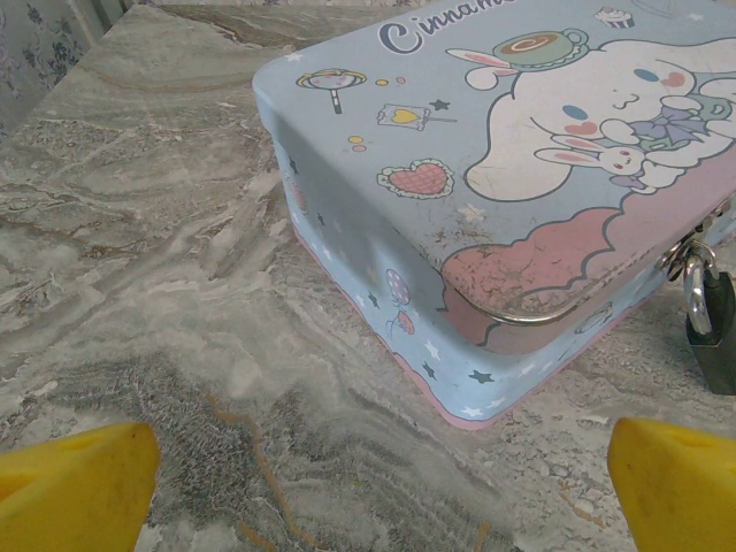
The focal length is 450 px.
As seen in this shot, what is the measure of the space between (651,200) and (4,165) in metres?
0.308

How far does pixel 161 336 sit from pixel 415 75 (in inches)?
5.35

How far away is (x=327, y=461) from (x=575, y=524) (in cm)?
7.8

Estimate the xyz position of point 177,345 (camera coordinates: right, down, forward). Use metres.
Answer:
(-0.076, 0.027, 0.175)

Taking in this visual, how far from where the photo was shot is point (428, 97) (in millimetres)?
140

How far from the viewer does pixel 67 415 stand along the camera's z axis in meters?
0.159

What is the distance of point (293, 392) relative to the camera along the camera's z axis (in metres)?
0.162

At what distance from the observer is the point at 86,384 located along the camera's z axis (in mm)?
166

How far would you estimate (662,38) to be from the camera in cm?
15.9

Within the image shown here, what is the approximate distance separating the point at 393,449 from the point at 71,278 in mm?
158

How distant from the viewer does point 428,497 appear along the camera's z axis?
0.458ft

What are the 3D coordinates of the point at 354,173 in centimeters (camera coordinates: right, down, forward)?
(-0.5, -2.7, 12.0)

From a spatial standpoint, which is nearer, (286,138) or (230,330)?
(286,138)

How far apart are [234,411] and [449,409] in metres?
0.075

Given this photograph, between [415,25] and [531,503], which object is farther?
[415,25]

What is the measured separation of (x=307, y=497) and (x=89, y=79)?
309 mm

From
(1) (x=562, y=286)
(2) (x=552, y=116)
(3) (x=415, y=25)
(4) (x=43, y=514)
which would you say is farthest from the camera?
(3) (x=415, y=25)

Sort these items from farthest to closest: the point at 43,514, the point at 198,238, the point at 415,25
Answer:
the point at 198,238 > the point at 415,25 > the point at 43,514

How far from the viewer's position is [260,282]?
0.631ft

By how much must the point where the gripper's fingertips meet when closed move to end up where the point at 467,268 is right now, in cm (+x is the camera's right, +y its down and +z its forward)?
(1.9, -3.7, 0.7)

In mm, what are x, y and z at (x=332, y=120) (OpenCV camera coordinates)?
(-12, -47, 135)

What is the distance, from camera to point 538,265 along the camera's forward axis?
0.100 meters

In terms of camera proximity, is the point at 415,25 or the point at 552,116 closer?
the point at 552,116

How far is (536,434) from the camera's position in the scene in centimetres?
15.0

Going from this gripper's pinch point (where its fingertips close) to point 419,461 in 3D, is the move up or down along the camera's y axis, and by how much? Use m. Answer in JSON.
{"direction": "down", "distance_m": 0.025}

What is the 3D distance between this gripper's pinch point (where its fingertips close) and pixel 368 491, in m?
0.058

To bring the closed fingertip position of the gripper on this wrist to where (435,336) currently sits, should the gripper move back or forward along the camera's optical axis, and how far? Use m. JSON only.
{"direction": "forward", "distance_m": 0.028}
